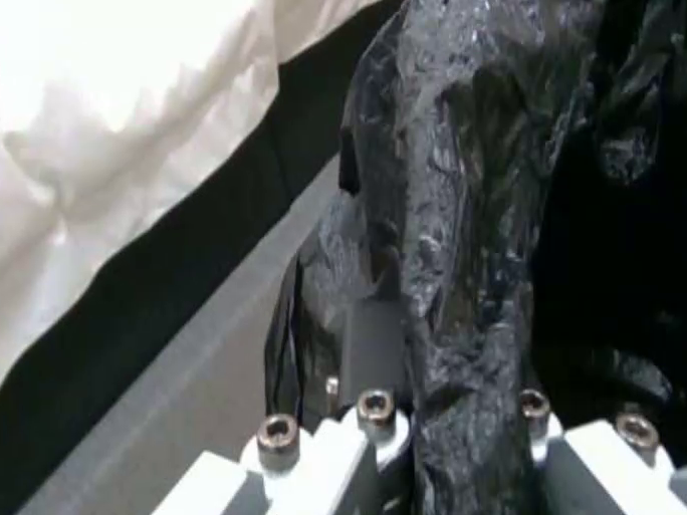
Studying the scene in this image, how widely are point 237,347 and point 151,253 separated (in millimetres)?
104

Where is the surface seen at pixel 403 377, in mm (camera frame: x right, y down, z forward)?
(13, 20, 105)

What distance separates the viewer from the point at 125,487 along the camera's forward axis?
38.7cm

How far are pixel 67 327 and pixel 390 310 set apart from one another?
32.1 cm

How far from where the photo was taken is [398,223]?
116 mm

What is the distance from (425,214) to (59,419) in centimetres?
35.5

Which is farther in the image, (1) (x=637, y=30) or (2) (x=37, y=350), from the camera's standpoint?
(2) (x=37, y=350)

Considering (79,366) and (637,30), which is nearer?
(637,30)

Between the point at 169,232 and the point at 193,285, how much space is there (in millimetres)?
47

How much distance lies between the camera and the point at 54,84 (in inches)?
11.77

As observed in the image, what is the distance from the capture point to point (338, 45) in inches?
24.27

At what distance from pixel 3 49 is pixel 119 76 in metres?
0.064

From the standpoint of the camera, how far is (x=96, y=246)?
355 millimetres

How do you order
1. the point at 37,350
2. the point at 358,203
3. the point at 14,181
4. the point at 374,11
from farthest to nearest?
the point at 374,11
the point at 37,350
the point at 14,181
the point at 358,203

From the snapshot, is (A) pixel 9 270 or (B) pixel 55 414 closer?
(A) pixel 9 270

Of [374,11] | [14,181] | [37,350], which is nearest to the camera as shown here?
[14,181]

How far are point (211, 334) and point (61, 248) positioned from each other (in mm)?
150

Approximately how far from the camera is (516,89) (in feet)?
0.348

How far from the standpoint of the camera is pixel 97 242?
0.355m

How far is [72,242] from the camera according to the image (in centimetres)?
33.9

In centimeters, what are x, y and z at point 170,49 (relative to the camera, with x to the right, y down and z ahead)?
(-11.9, -10.7, 35.3)

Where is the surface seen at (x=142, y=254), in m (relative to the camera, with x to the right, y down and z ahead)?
(-0.162, -0.001, 0.407)

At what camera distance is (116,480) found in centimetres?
37.9
